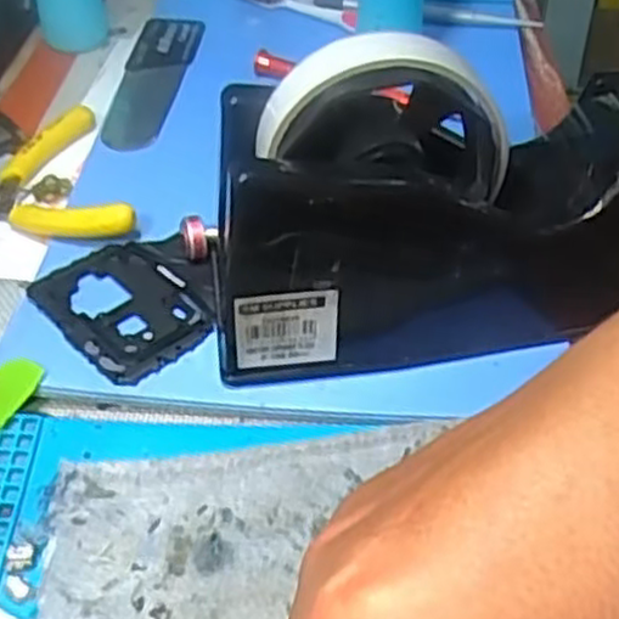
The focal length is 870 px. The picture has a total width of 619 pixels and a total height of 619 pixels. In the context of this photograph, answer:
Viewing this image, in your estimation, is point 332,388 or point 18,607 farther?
point 332,388

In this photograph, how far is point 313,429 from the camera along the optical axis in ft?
0.996

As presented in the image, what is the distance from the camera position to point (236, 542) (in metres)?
0.276

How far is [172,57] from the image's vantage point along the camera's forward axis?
0.455m

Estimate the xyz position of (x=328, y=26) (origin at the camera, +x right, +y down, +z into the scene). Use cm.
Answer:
(1.1, -16.0, 48.2)

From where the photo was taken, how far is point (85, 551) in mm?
273

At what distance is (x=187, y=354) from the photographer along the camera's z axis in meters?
0.319

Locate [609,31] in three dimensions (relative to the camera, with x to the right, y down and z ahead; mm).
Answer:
(374, -346, 1052)

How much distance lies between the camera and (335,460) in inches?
11.46

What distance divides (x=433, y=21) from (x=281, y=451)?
294 mm

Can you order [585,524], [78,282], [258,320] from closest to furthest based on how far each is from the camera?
[585,524] < [258,320] < [78,282]

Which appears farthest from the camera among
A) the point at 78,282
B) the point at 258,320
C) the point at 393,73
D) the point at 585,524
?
the point at 78,282

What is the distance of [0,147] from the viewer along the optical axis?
1.352 ft

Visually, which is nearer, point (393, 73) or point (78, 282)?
point (393, 73)

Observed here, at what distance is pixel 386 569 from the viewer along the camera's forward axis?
0.179m

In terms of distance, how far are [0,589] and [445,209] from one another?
6.95 inches

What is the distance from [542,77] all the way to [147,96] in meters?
0.225

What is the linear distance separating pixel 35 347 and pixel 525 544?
0.207 m

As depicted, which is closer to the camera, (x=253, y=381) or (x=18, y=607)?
(x=18, y=607)

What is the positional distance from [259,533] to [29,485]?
2.95 inches

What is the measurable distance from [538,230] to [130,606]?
17.4 centimetres

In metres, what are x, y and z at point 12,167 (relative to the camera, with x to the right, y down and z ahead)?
(-0.134, -0.065, 0.395)

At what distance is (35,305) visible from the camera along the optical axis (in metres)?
0.336
